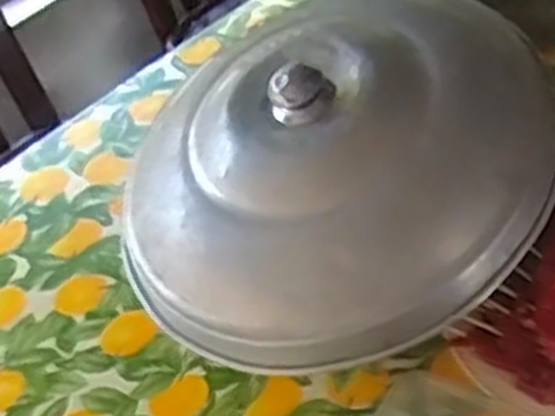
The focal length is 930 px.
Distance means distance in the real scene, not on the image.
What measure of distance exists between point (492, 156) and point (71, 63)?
1.151 metres

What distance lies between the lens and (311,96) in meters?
0.701

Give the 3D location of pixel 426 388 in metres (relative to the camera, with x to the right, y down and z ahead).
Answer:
(0.117, 0.142, 0.723)

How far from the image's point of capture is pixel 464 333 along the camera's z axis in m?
0.727

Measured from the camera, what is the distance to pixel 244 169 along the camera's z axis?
27.31 inches

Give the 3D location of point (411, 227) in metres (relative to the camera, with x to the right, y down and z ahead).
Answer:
(0.095, 0.014, 0.653)

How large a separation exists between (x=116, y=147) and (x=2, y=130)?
0.571 meters

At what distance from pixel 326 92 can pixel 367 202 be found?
98mm

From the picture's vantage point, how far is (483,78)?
0.684 m

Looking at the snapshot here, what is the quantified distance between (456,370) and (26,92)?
3.316ft

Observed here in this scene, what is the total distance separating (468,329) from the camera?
725 millimetres

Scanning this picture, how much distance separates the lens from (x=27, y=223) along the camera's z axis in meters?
0.965

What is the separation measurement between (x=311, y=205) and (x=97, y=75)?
1110mm

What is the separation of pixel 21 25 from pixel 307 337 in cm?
112.9

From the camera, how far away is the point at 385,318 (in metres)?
0.657

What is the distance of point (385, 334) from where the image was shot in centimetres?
65.9

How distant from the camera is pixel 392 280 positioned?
25.69 inches

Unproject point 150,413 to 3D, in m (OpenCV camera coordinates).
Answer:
(-0.100, 0.167, 0.779)
